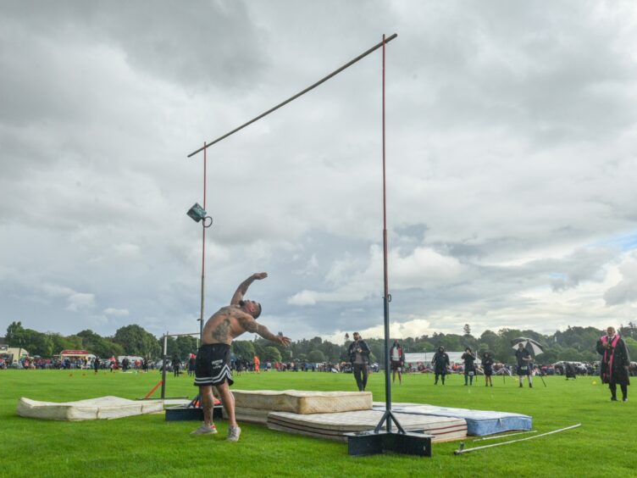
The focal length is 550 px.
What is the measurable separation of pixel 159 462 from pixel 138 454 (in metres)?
0.52

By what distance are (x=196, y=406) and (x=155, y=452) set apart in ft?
12.1

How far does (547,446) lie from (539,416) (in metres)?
4.35

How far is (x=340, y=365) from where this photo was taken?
74.9m

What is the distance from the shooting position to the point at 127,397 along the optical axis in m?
17.5

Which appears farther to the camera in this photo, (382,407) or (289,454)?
(382,407)

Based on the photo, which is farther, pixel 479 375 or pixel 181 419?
pixel 479 375

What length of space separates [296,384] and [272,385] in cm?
171

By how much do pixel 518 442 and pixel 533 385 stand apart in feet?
76.4

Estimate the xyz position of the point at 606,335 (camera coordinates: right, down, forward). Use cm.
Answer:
(877, 294, 1678)

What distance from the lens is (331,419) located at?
26.2ft

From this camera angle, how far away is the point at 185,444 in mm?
6976

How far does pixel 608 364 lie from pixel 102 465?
15467mm

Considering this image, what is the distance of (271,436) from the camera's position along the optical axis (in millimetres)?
7811

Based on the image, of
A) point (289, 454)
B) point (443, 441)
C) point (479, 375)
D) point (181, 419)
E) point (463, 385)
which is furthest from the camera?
point (479, 375)

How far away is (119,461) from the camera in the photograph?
5856 mm

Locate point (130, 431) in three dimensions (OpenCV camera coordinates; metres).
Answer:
(-2.81, 2.87, 8.09)

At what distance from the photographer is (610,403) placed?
14822 millimetres

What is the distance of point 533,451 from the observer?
22.2ft

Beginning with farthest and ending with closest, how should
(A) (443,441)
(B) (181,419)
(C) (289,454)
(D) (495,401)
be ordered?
(D) (495,401), (B) (181,419), (A) (443,441), (C) (289,454)

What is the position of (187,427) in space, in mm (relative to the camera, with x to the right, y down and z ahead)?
(-2090, 3012, 8681)

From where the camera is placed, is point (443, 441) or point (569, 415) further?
point (569, 415)

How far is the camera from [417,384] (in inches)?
1095
